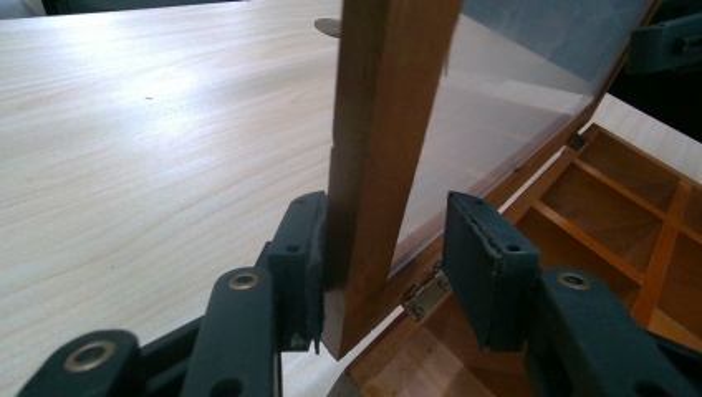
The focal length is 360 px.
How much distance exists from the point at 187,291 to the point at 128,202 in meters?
0.064

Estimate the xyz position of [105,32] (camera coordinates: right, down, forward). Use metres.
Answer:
(-0.200, -0.136, 0.290)

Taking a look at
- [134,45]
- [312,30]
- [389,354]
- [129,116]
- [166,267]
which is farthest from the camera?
[312,30]

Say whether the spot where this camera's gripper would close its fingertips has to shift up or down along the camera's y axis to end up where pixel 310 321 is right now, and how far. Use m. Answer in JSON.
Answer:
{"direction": "down", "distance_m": 0.019}

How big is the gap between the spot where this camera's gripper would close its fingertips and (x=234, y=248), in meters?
0.100

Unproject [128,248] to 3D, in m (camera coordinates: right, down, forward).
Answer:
(-0.106, 0.024, 0.170)

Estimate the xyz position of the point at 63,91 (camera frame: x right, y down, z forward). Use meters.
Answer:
(-0.188, -0.070, 0.232)

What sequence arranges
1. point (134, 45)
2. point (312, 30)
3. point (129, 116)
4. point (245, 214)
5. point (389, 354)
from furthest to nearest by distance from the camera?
point (312, 30), point (134, 45), point (129, 116), point (245, 214), point (389, 354)

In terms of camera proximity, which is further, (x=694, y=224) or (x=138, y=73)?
(x=138, y=73)

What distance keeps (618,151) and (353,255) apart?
0.265m

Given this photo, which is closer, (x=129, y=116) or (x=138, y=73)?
(x=129, y=116)

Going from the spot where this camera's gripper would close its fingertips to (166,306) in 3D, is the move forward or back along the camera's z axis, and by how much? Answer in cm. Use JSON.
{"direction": "forward", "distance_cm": 4.3}

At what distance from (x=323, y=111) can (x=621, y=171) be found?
0.725ft

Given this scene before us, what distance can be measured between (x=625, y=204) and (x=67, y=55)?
384mm

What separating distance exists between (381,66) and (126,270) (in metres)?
0.166

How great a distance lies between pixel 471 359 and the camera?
0.164 m

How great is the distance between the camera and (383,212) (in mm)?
69

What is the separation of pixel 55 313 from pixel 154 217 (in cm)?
5.8

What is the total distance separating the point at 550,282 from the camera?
0.065 metres

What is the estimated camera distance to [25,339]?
0.137 meters

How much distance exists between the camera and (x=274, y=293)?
6.6cm

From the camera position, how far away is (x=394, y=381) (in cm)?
15.6

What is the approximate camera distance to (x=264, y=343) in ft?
0.177

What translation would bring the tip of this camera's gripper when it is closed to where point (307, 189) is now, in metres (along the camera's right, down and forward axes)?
(-0.037, -0.013, 0.109)

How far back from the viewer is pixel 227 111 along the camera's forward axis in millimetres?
257

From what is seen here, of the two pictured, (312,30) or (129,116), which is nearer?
(129,116)

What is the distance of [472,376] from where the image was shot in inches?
6.47
